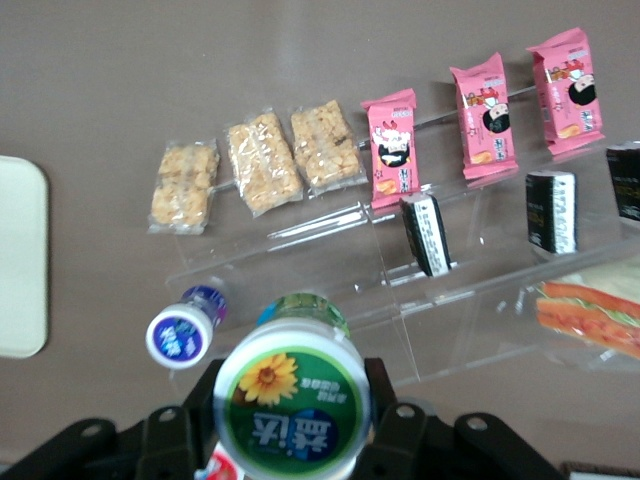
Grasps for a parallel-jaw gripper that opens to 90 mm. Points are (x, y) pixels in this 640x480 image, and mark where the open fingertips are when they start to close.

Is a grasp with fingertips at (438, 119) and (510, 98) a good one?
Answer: Yes

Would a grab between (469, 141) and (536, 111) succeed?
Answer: No

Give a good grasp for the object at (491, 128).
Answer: [[442, 134], [510, 107]]

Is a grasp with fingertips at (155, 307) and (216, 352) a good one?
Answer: Yes

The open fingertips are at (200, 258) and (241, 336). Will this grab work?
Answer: No

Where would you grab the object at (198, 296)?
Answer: [[158, 301], [218, 352]]

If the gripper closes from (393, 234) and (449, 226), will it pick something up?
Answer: Yes

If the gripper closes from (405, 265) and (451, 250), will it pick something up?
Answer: Yes

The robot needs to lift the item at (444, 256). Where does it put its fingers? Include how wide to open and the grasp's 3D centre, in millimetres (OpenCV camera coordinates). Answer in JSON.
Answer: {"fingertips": [[397, 239], [447, 224]], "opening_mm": 52, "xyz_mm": [97, -8, 382]}

